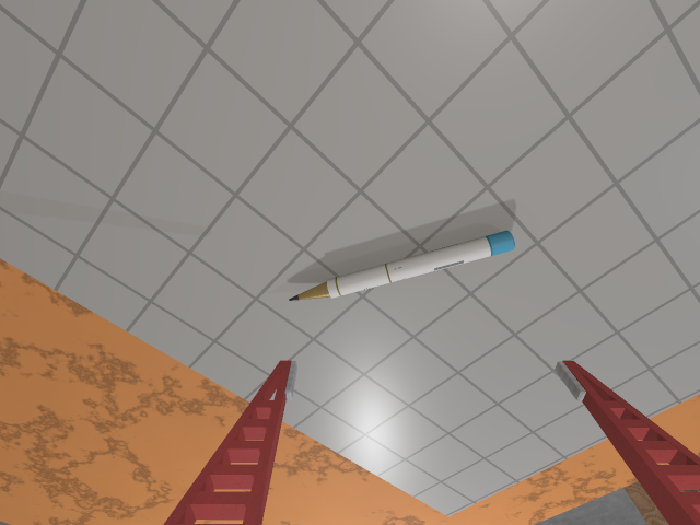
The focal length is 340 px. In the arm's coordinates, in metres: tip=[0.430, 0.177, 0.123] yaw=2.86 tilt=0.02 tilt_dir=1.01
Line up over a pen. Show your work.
Pen: pixel (412, 266)
Spot straight below the gripper: (403, 277)
Offset right in the picture ≈ 0.004 m
Offset up in the picture ≈ 0.006 m
Picture right, in the arm's axes = (cos(yaw), sin(yaw)) = (cos(2.86), sin(2.86)) = (-0.961, 0.278)
Picture up, in the arm's axes = (-sin(yaw), cos(yaw)) = (-0.278, -0.961)
Move = offset right · picture right + offset up · picture up = 0.004 · (-0.961, 0.278) + 0.006 · (-0.278, -0.961) = (-0.006, -0.005) m
Target = tip + move = (0.430, 0.177) + (-0.006, -0.005) = (0.424, 0.172) m
Length of the move = √((-0.006)² + (-0.005)²) = 0.008 m
Already lined up (within 0.02 m)? 0.008 < 0.02, so yes
